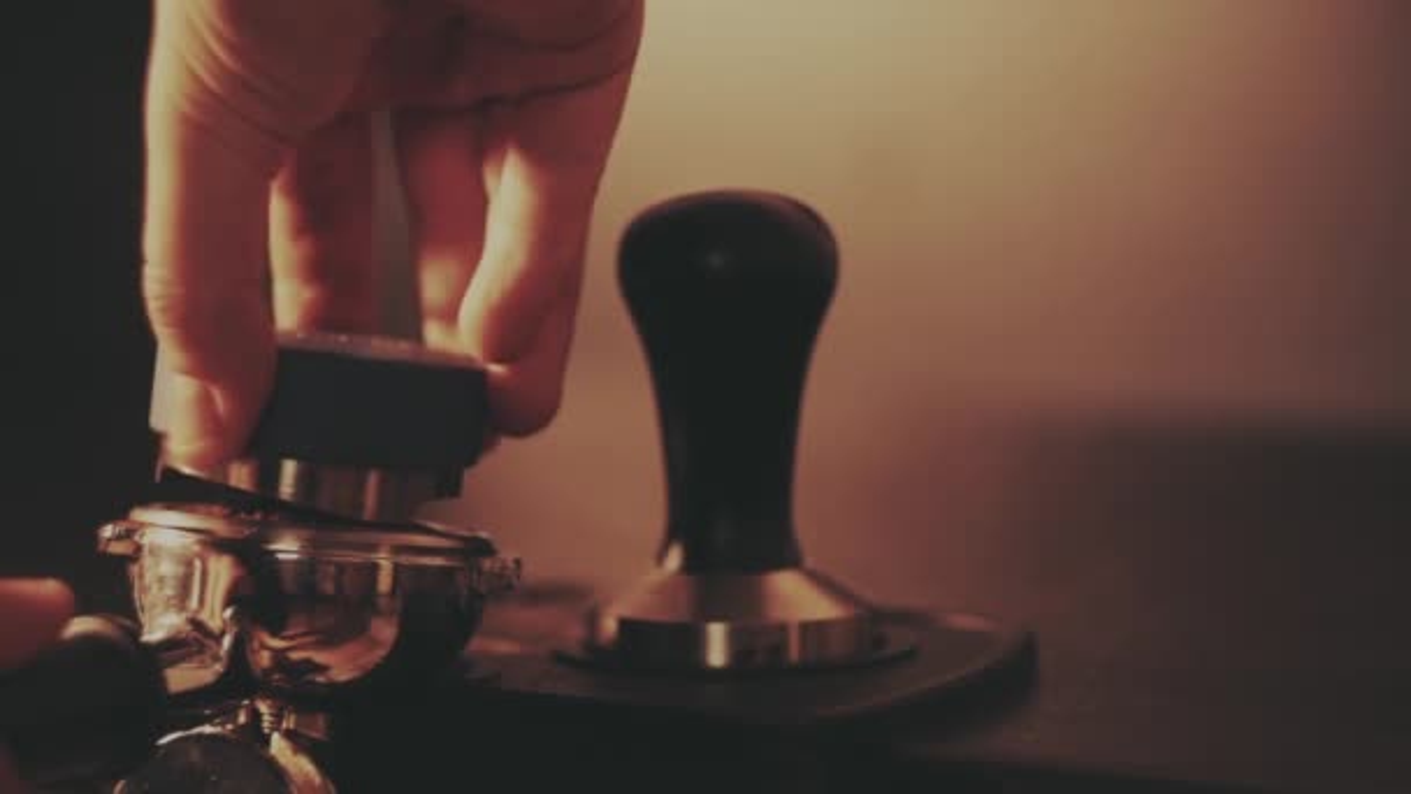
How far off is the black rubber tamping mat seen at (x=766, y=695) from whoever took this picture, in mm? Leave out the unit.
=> 403
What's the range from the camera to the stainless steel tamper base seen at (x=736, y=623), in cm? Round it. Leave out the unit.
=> 44
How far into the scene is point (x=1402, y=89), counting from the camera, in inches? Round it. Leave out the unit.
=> 21
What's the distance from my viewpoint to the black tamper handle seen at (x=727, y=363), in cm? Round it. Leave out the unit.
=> 47
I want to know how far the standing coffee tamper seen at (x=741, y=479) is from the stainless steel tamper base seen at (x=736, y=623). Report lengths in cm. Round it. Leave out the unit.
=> 4
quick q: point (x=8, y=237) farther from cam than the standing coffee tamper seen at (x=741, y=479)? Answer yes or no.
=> Yes.
